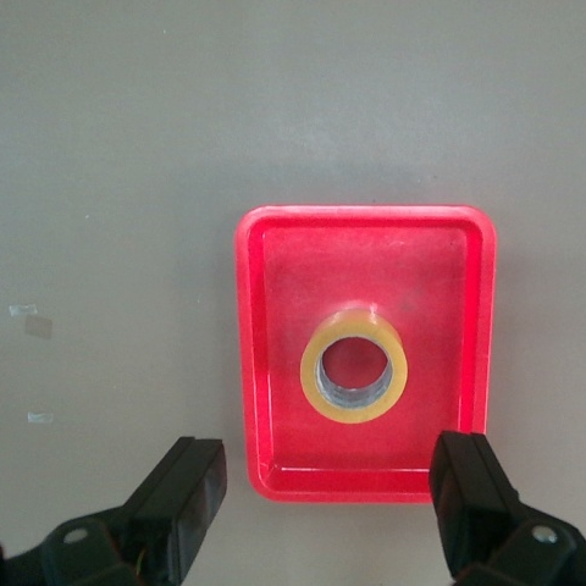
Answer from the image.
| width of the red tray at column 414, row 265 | 0.263 m |
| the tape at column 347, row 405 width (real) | 0.109 m |
